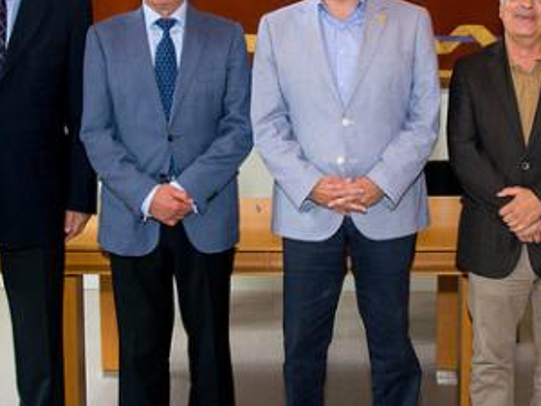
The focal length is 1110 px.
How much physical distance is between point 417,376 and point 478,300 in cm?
28

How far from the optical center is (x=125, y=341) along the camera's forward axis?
327 cm

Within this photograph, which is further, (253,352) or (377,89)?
(253,352)

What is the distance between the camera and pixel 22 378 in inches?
133

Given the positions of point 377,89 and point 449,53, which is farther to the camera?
point 449,53

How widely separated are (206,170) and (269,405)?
1430 millimetres

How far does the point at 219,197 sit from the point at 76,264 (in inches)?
29.5

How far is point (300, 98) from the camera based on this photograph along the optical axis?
3059mm

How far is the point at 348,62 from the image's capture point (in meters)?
3.07

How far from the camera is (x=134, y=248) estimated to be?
3.16 m

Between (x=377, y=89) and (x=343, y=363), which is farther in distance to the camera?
(x=343, y=363)

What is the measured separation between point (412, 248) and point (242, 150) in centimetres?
56

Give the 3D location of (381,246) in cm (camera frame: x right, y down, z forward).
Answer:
(31, 12, 306)

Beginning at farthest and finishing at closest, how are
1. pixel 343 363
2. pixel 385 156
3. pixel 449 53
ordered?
pixel 449 53 > pixel 343 363 > pixel 385 156

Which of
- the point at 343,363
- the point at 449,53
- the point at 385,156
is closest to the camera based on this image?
the point at 385,156

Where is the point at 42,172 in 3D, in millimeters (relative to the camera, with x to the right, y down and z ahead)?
(-656, -89, 3242)

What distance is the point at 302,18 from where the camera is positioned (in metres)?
3.08

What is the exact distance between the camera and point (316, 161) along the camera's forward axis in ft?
10.0

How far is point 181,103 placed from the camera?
3134 millimetres

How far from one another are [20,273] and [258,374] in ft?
5.24

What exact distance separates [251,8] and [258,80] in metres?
3.05

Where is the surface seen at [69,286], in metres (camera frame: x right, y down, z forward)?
(-0.67, 0.27, 3.74)

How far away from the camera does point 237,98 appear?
125 inches
